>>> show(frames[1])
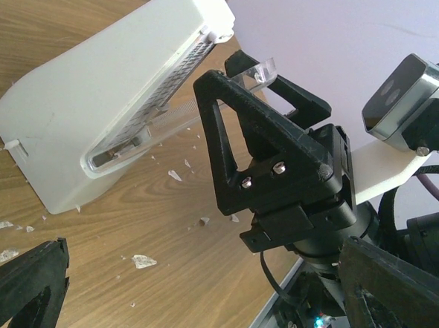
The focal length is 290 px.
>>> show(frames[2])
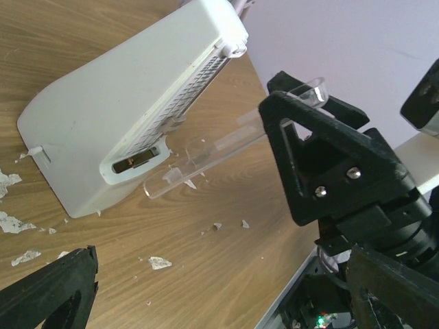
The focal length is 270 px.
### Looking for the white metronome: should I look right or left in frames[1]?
Left

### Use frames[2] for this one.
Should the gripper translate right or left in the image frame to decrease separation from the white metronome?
Left

